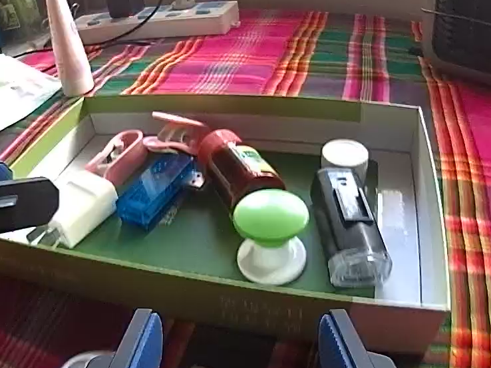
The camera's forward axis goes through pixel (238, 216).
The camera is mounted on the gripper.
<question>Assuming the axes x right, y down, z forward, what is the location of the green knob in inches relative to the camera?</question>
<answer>0.6, 0.0, 6.9</answer>
